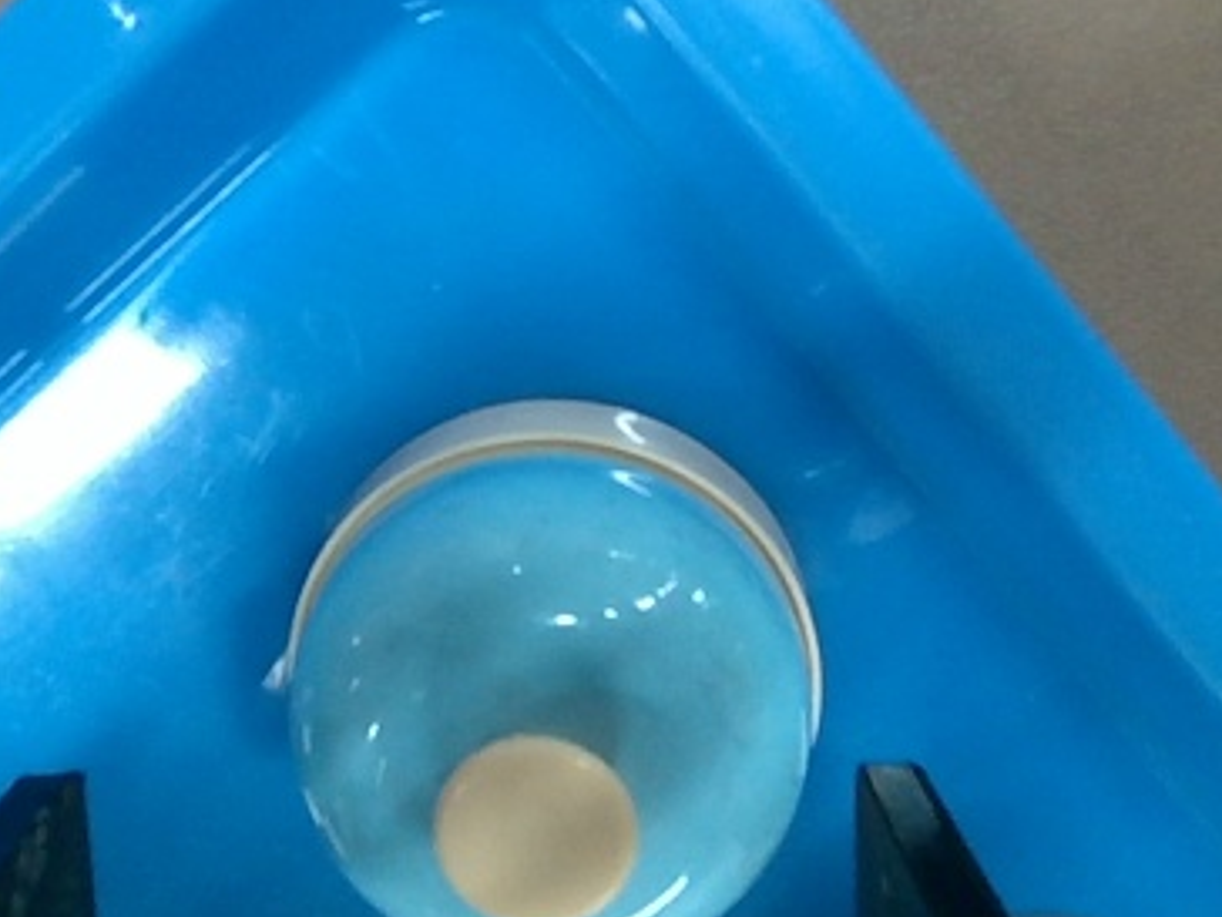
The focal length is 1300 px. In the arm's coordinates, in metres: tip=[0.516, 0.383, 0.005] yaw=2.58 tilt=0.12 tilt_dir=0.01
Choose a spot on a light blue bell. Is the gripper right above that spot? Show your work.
Light blue bell: pixel (552, 723)
Where the gripper would land: (472, 790)
Gap right in the picture ≈ 0.014 m
Gap up in the picture ≈ 0.025 m
Picture right, in the arm's axes = (cos(yaw), sin(yaw)) = (cos(2.58), sin(2.58)) = (-0.846, 0.533)
Picture up, in the arm's axes = (-sin(yaw), cos(yaw)) = (-0.533, -0.846)
Move = gap right × picture right + gap up × picture up = 0.014 × (-0.846, 0.533) + 0.025 × (-0.533, -0.846) = (-0.025, -0.014) m
New position = tip + move = (0.516, 0.383) + (-0.025, -0.014) = (0.491, 0.369) m
Length of the move = √((-0.025)² + (-0.014)²) = 0.029 m
Lined up (within 0.02 m)? 0.029 ≥ 0.02, so no
